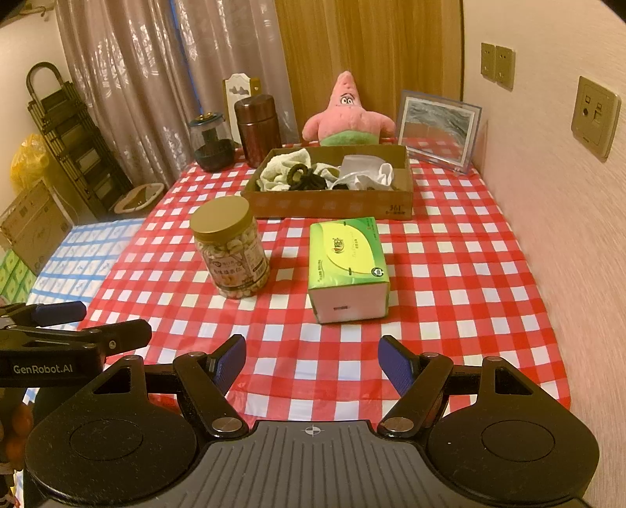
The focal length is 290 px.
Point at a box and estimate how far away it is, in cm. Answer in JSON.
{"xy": [348, 277], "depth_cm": 34.6}
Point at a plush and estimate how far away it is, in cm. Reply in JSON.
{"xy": [344, 122], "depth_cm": 65.6}
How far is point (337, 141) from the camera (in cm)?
68.2
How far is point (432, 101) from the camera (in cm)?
59.2
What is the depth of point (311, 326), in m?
0.406
